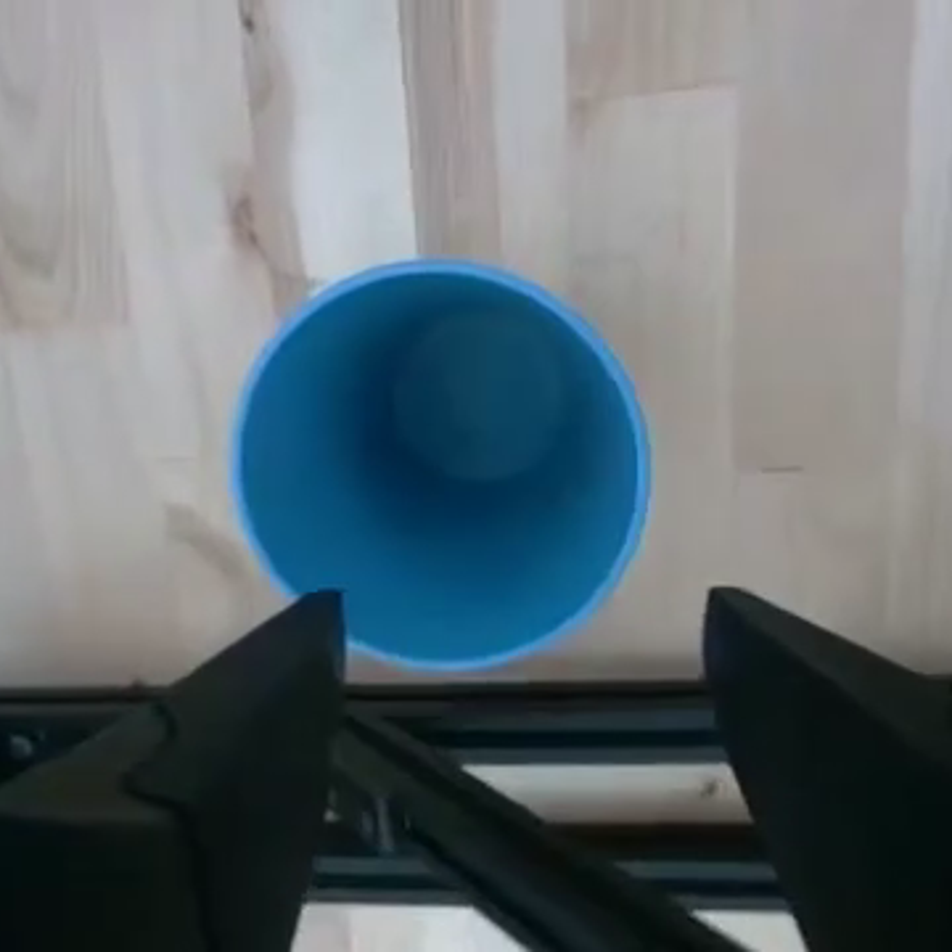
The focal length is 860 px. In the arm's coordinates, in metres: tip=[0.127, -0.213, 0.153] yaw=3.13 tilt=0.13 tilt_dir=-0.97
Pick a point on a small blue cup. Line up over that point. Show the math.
Small blue cup: at (440, 461)
Spot straight below the gripper: (524, 423)
Error right in the image ≈ -0.026 m
Error up in the image ≈ -0.012 m
Image right, in the arm's axes = (cos(yaw), sin(yaw)) = (cos(3.13), sin(3.13)) = (-1.000, 0.012)
Image up, in the arm's axes = (-sin(yaw), cos(yaw)) = (-0.012, -1.000)
Move = error right × image right + error up × image up = -0.026 × (-1.000, 0.012) + (-0.012) × (-0.012, -1.000) = (0.026, 0.012) m
Goal = tip + move = (0.127, -0.213) + (0.026, 0.012) = (0.153, -0.201) m
Distance to move = √(0.026² + 0.012²) = 0.029 m
Lined up already (within 0.02 m)? 0.029 ≥ 0.02, so no
